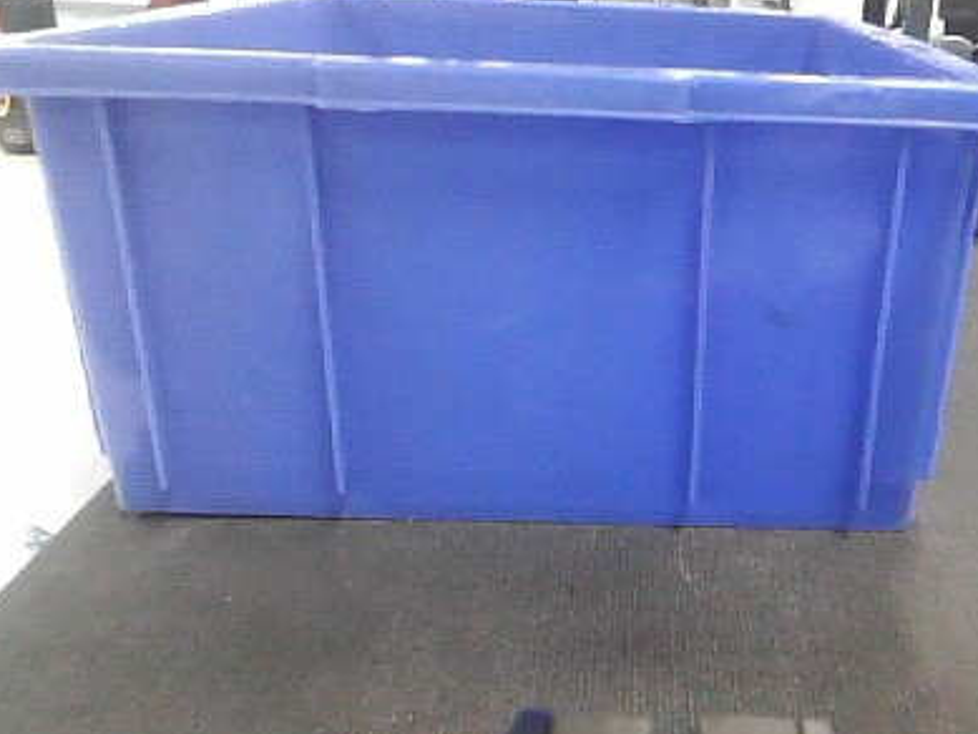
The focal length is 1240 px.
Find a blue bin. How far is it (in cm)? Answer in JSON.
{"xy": [431, 257], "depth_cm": 43.4}
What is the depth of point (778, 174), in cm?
42.6
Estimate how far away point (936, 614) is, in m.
0.44
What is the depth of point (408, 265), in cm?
43.5
